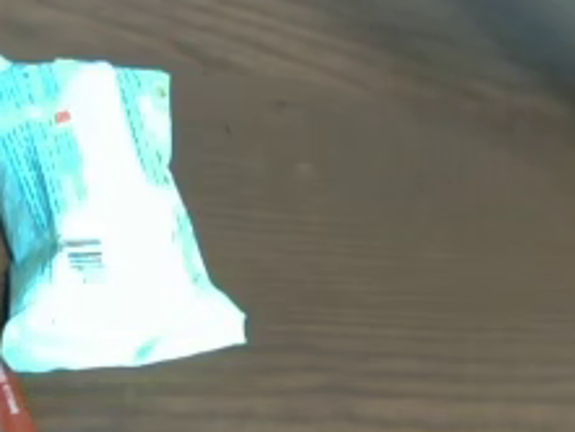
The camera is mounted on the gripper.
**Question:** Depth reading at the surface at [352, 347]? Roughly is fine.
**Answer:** 0.33 m

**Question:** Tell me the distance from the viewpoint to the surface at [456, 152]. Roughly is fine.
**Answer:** 0.44 m

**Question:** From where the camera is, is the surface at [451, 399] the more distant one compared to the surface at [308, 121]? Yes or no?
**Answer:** no

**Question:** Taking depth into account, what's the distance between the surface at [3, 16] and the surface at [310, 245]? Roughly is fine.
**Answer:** 0.15 m

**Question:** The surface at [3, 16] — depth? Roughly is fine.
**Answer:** 0.33 m

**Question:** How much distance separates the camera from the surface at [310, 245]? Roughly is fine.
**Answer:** 0.35 m

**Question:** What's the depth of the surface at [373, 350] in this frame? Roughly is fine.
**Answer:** 0.34 m

